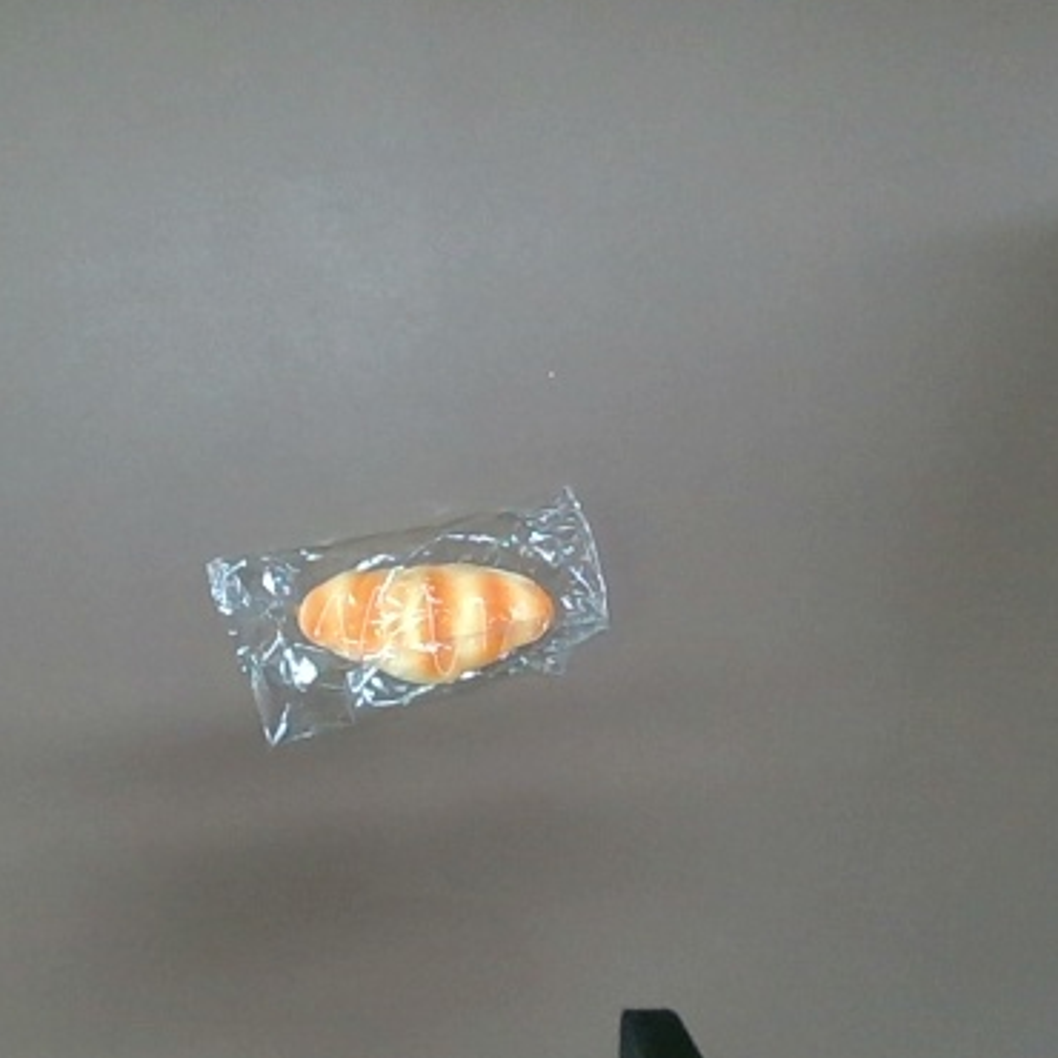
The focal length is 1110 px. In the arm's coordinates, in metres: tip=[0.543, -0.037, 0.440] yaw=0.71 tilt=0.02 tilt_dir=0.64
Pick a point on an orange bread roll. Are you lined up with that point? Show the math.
Orange bread roll: at (433, 624)
Spot straight below the gripper: (324, 572)
Error right in the image ≈ 0.057 m
Error up in the image ≈ -0.027 m
Image right, in the arm's axes = (cos(yaw), sin(yaw)) = (cos(0.71), sin(0.71)) = (0.758, 0.652)
Image up, in the arm's axes = (-sin(yaw), cos(yaw)) = (-0.652, 0.758)
Move = error right × image right + error up × image up = 0.057 × (0.758, 0.652) + (-0.027) × (-0.652, 0.758) = (0.061, 0.017) m
New position = tip + move = (0.543, -0.037) + (0.061, 0.017) = (0.604, -0.020) m
Distance to move = √(0.061² + 0.017²) = 0.063 m
Lined up (within 0.02 m)? 0.063 ≥ 0.02, so no
